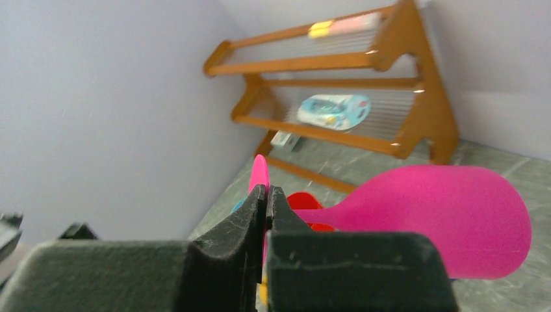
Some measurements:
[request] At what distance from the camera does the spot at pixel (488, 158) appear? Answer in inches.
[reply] 18.6 inches, roughly.
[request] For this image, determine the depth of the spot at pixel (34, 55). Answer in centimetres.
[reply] The depth is 56.6 centimetres.
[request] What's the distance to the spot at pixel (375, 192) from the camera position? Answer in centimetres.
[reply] 17.8 centimetres.
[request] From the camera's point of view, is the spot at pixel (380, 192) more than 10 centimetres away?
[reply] Yes.
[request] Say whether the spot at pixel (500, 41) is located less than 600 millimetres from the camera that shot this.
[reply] Yes.
